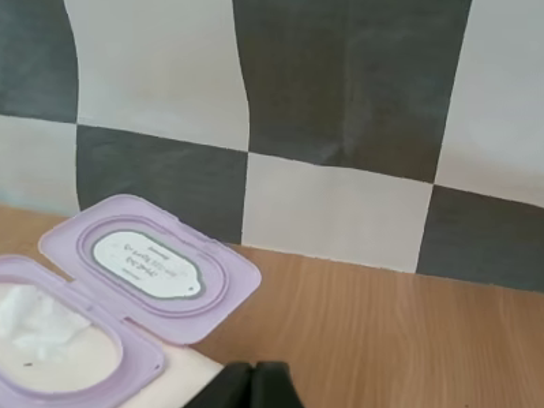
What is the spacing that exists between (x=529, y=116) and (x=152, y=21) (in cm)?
28.2

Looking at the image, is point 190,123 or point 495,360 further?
point 190,123

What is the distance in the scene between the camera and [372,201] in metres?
0.435

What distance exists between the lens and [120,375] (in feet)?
0.754

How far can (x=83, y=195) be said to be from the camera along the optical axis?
0.499 m

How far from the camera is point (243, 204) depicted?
466 mm

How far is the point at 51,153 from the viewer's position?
0.492 m

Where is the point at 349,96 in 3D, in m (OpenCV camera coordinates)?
(0.057, -0.078, 0.388)

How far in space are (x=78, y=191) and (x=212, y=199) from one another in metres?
0.127

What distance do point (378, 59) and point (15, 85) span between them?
0.311 m

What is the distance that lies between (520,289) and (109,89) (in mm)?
386

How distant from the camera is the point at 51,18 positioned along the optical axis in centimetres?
44.2

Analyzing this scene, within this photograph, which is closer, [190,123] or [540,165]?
[540,165]

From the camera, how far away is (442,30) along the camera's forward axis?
0.342m

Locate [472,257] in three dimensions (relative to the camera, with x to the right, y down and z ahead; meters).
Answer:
(0.169, 0.045, 0.431)

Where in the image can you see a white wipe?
(38, 314)

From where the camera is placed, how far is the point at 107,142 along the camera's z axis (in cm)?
47.8

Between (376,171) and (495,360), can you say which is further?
(376,171)
